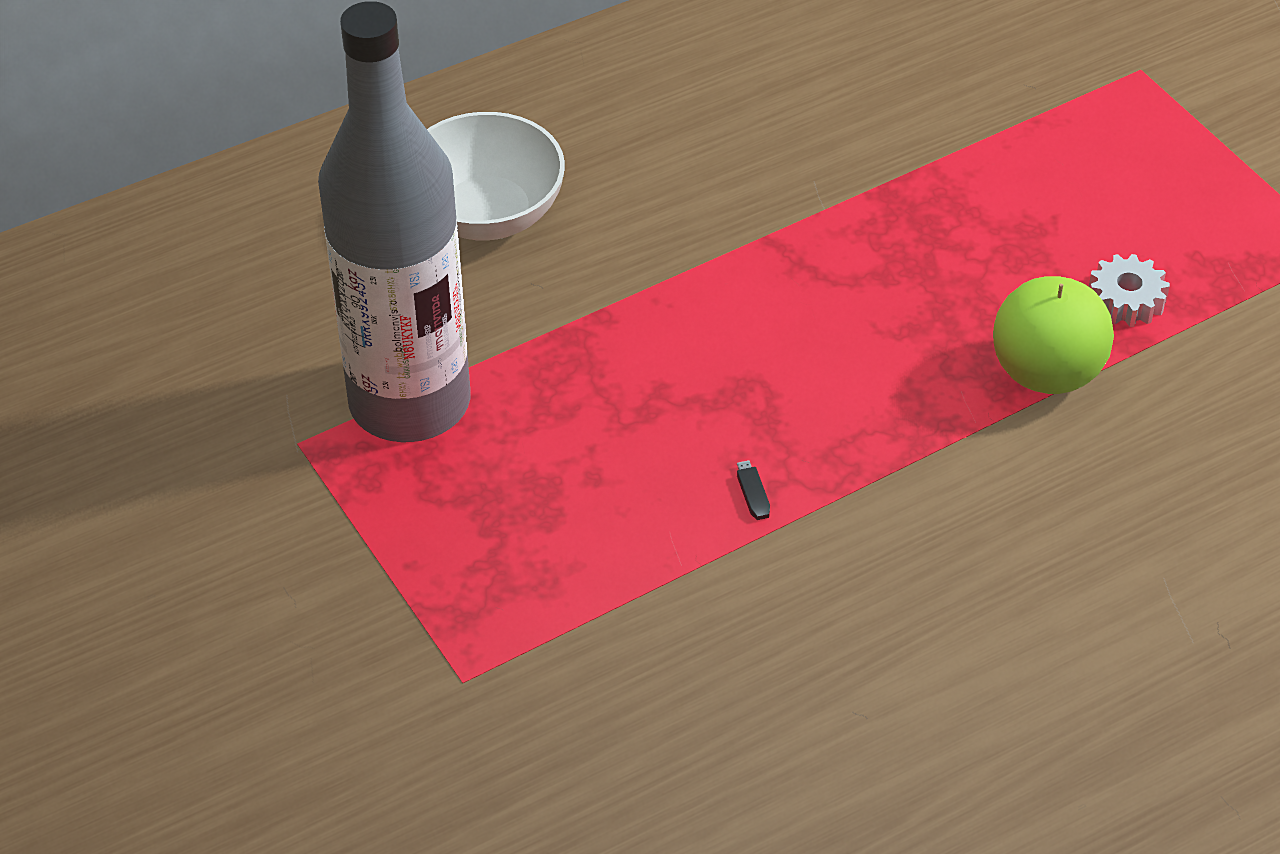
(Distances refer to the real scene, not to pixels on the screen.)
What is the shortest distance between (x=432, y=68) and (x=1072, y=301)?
2.170 ft

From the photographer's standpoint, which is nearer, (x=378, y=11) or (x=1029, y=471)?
(x=378, y=11)

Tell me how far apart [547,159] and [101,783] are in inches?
20.70

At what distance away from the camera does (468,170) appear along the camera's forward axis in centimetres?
175.1

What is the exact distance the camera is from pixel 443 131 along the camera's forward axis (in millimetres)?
1738

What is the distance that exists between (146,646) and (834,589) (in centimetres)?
39.7

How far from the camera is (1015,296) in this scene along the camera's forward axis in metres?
1.601

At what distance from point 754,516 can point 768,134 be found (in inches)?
13.25

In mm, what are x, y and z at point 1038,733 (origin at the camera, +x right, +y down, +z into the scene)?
(221, 170, 1461)

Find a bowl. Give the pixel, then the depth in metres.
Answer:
[499, 172], 1.752 metres

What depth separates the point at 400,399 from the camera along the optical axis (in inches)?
61.97

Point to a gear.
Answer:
[1135,280]

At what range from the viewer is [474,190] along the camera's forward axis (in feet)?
5.721

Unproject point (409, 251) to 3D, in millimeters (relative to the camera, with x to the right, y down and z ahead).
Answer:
(-130, -99, 1483)

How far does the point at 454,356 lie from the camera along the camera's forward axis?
157.2 centimetres

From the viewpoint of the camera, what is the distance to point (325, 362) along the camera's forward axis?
5.408 ft

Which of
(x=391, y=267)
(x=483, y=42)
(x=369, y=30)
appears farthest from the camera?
(x=483, y=42)

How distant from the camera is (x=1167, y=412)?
5.304 ft

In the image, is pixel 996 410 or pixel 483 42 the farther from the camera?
pixel 483 42
